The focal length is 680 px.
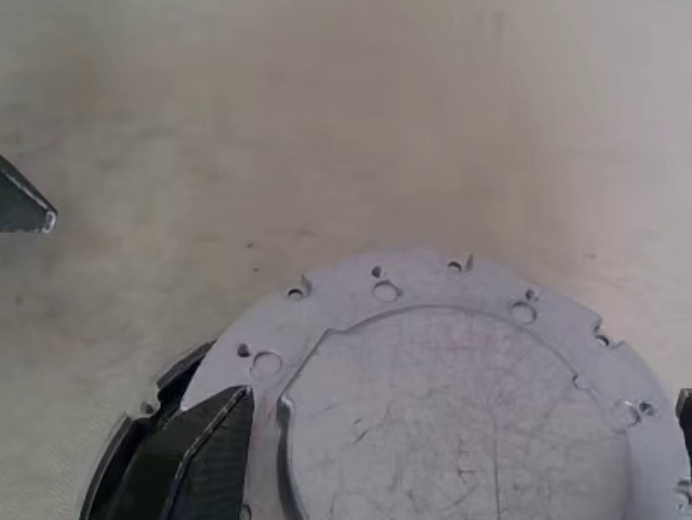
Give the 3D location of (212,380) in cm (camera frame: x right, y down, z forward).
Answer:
(-2.1, 1.9, 10.7)

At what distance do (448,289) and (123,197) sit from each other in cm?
13.1

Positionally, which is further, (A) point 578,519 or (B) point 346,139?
(B) point 346,139

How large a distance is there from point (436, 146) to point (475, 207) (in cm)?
3.2

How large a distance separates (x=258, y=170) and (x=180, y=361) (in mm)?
78

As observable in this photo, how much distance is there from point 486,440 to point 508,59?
212 millimetres

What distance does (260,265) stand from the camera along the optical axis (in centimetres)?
19.6

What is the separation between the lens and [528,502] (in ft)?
0.295

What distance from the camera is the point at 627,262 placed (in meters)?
0.202

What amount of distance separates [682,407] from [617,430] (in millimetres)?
10

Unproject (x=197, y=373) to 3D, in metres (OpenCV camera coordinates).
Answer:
(-0.024, 0.018, 0.109)

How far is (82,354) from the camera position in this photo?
0.563 ft

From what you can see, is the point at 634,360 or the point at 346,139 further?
the point at 346,139

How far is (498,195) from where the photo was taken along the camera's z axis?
0.221m

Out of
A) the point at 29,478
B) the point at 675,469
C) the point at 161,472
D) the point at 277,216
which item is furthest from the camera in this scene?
the point at 277,216

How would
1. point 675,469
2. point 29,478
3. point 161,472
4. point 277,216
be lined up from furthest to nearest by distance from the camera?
point 277,216 > point 29,478 > point 675,469 > point 161,472

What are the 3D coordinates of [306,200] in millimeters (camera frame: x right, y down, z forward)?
(-12, -18, 215)

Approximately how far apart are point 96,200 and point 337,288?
0.400 ft

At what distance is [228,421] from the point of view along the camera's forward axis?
91 millimetres

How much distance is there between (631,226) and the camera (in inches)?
8.39

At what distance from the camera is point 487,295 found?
114 mm

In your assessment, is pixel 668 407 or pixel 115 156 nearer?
pixel 668 407

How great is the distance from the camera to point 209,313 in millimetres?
183
